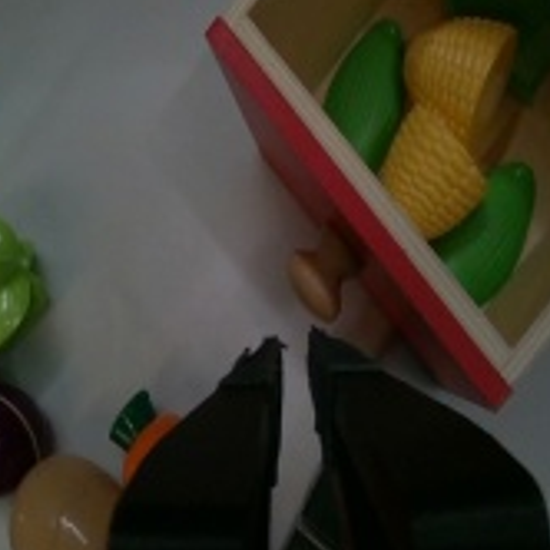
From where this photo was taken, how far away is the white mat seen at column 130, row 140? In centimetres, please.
Around 24.3 centimetres
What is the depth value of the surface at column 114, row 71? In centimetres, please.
Around 24.9 centimetres
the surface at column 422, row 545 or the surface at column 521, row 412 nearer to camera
The surface at column 422, row 545
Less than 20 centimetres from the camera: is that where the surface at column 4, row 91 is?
No
